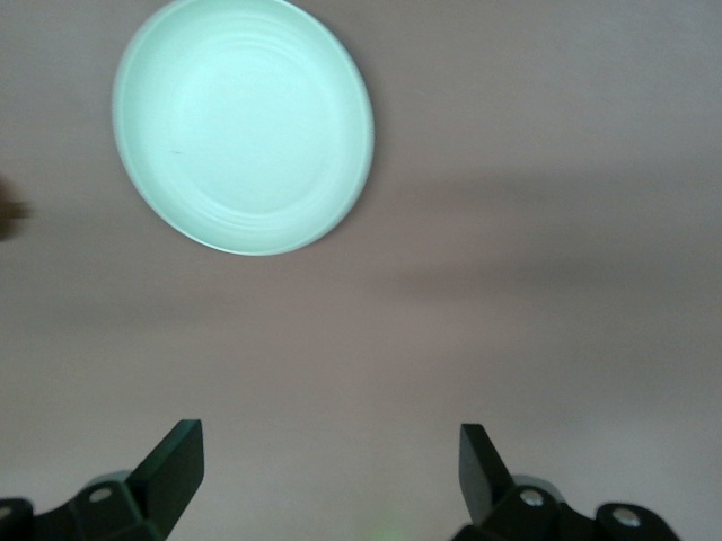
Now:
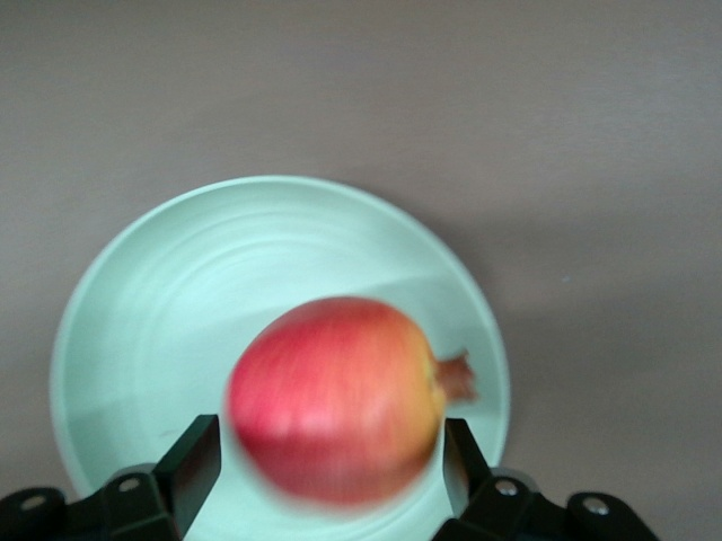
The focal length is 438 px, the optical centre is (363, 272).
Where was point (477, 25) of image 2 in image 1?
out of view
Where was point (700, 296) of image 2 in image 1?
[495, 114]
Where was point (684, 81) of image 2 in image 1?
out of view
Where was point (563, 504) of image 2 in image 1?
on the gripper
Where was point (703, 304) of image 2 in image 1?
[496, 119]
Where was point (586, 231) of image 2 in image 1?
[436, 62]
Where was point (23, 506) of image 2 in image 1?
on the gripper
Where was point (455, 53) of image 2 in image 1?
out of view
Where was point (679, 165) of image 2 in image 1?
[496, 28]
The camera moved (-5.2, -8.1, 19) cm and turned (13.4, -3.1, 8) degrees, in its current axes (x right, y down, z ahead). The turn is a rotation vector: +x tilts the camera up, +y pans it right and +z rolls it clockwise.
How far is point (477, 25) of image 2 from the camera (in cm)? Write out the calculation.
In image 1: out of view, so can't triangulate
Depth: about 22.1 cm
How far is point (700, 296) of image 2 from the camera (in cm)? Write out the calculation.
In image 1: (495, 114)
Lens distortion: small
Without the rotation = (495, 114) rotated by (-13.4, 3.1, -8) degrees = (497, 203)
Parallax in x = 497 - 700 = -203 px
Pixels from centre = 497 - 363 = 134 px
Depth = (focal length * move right - pixels from centre * move ahead) / parallax = (438 * (-5.2) - 134 * 19) / (-203) = (-2277.6 - 2546) / (-203) = -4823.6 / (-203) = 23.8 cm
